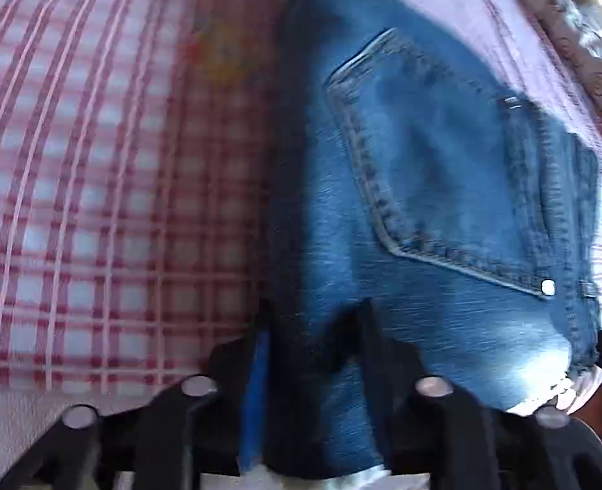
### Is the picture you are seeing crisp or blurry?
It is somewhat blurry, with soft edges on the fabrics.

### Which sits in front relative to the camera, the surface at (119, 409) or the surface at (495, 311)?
the surface at (119, 409)

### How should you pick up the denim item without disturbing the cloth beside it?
Pinch only the denim fabric between your fingers and lift it slowly, checking that the checked cloth isn't caught too.

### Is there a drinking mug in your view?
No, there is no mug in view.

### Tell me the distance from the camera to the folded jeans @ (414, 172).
0.143 meters

